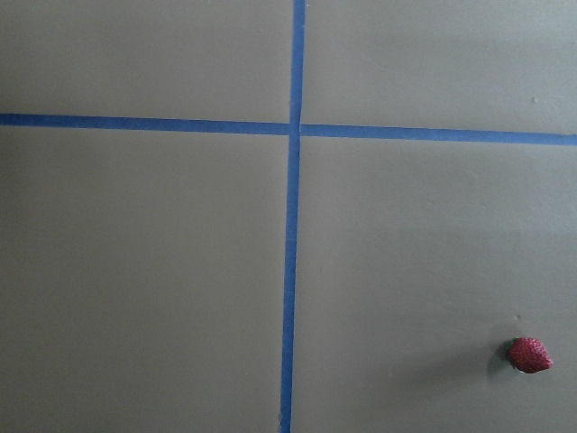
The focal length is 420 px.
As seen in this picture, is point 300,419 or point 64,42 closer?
point 64,42

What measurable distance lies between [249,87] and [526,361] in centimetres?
32.3

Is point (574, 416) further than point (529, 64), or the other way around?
point (574, 416)

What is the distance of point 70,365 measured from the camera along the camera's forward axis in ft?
1.161

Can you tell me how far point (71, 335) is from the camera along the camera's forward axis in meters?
0.352

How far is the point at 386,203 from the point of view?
35.8 cm

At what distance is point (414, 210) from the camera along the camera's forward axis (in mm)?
360

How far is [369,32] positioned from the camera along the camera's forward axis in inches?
13.66

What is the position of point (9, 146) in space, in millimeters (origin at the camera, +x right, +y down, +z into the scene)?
(-227, -59, 340)

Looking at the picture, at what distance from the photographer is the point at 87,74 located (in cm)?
33.9

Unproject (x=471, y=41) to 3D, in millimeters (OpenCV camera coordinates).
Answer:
(153, -150, 352)

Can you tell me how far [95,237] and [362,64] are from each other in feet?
0.868

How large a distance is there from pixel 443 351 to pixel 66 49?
15.98 inches

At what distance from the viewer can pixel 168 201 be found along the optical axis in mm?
349

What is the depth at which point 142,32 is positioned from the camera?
33.8 centimetres

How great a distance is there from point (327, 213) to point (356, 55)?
0.437ft

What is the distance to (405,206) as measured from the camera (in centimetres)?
35.9

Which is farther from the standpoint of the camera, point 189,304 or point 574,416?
point 574,416

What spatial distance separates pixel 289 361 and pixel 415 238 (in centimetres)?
15.2

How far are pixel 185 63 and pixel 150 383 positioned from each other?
27.0 cm

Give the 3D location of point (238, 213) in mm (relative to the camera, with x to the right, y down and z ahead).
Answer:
(-42, -5, 352)
